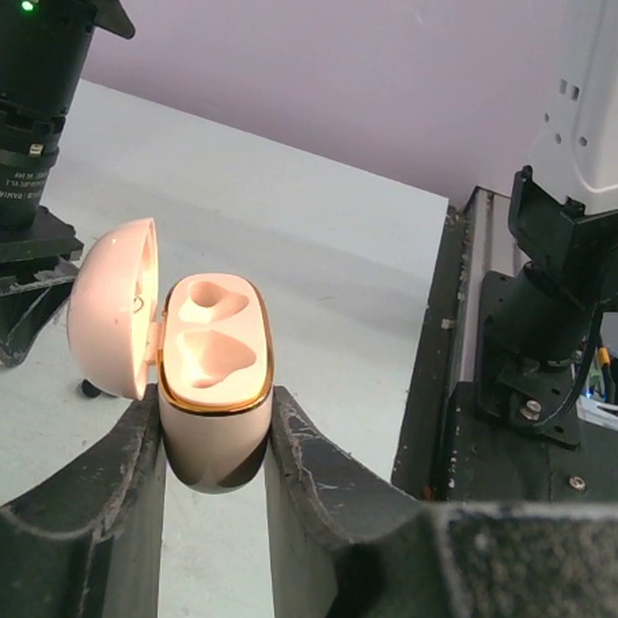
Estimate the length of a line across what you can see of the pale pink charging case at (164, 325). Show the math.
Real span ≈ 4.9 cm
Opposite edges: (93, 247), (265, 435)
Span in pixels = √((265 - 93)² + (435 - 247)²) = 255 px
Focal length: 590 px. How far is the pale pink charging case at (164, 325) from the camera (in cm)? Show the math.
Depth = focal length · real span / span in pixels = 590 · 4.9 / 255 = 11.3 cm
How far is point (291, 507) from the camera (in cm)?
8.5
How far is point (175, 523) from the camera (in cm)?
29.8
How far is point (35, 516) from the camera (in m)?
0.07
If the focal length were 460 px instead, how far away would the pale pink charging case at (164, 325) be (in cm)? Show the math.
Depth = focal length · real span / span in pixels = 460 · 4.9 / 255 = 8.8 cm
